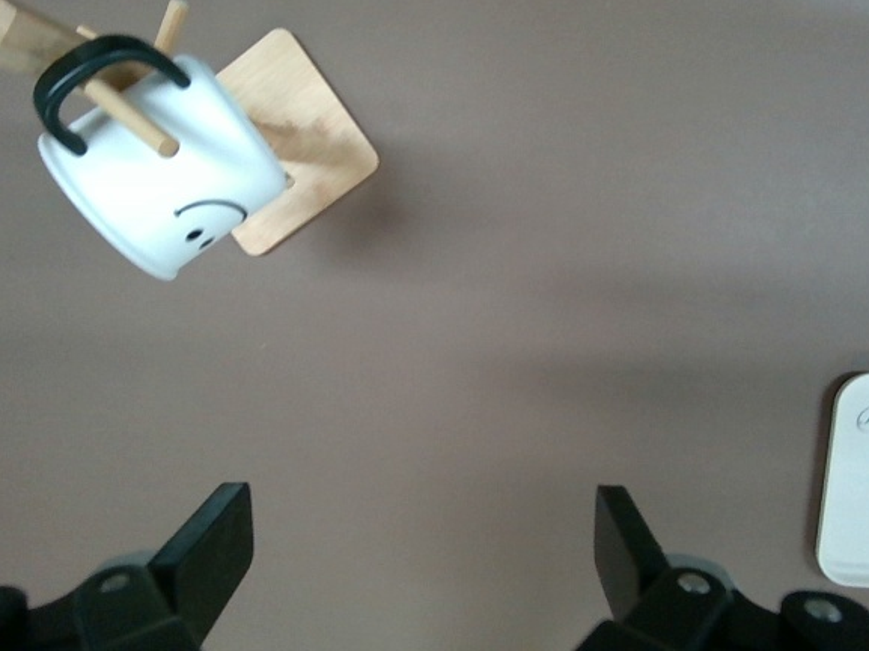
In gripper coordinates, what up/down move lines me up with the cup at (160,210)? up by 9.3 centimetres
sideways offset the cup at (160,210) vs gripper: left by 13.9 centimetres
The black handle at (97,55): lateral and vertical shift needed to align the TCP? left by 14.8 centimetres / up by 15.9 centimetres
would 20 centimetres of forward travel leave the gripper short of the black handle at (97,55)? no
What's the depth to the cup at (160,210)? about 28.8 centimetres
